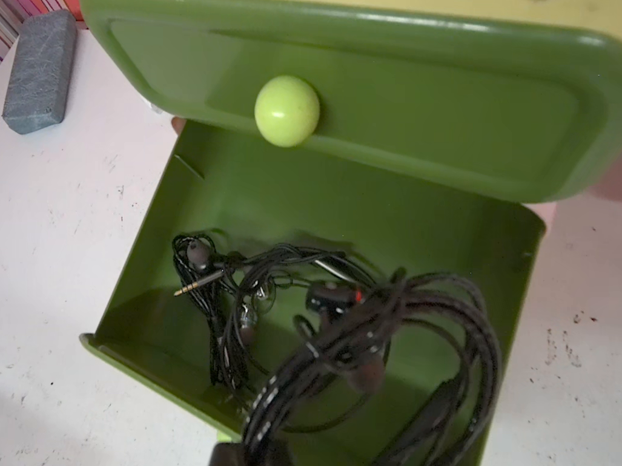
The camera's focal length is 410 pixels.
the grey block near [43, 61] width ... 73 mm
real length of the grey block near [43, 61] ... 159 mm
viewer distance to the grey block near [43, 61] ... 503 mm
